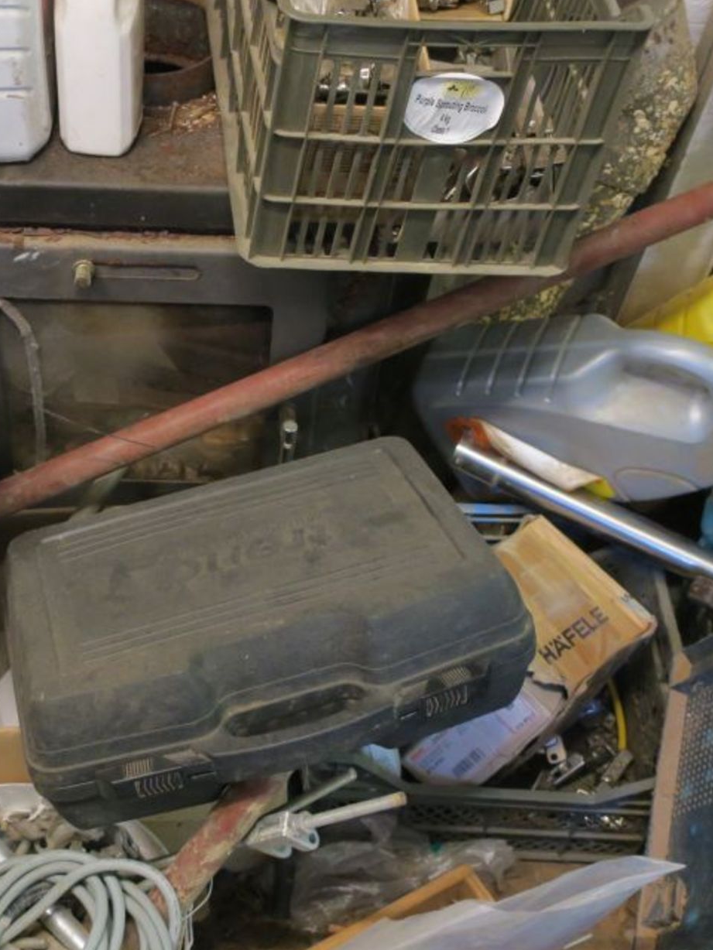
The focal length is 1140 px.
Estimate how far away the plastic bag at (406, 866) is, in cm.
158.0
